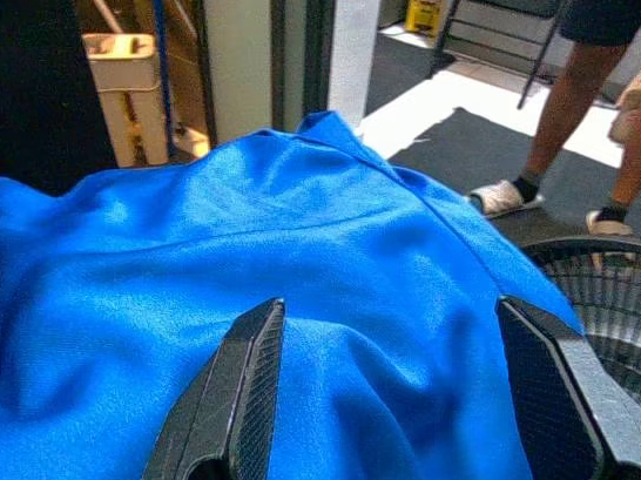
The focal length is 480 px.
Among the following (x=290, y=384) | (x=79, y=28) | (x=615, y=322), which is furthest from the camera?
(x=79, y=28)

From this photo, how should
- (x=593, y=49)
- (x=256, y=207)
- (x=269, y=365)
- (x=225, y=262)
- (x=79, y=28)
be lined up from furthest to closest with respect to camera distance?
(x=593, y=49)
(x=79, y=28)
(x=256, y=207)
(x=225, y=262)
(x=269, y=365)

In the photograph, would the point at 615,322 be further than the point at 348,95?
No

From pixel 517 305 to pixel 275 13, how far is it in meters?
0.945

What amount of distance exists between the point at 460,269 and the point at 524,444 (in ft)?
0.304

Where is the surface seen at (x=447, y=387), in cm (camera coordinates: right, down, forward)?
(3.9, 4.5, 14.1)

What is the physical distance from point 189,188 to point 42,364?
0.310ft

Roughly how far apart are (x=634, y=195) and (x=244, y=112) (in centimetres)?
91.6

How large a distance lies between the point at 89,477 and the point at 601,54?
114.2 cm

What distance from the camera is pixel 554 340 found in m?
0.084

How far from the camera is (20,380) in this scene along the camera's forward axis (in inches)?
4.68

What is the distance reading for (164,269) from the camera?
146mm

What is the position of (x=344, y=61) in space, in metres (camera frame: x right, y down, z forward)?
(0.056, -0.402, 1.072)

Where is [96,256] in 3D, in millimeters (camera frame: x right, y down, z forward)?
(-69, 5, 148)

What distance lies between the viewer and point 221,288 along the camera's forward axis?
0.148 meters

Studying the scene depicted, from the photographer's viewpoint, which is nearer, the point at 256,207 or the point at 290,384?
the point at 290,384

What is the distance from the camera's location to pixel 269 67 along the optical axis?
3.224ft

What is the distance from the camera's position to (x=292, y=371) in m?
0.120

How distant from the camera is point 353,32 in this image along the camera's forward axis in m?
1.058

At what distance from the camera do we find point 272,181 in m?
0.215

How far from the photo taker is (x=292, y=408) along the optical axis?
0.114 m

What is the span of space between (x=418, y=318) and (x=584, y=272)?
23.8cm
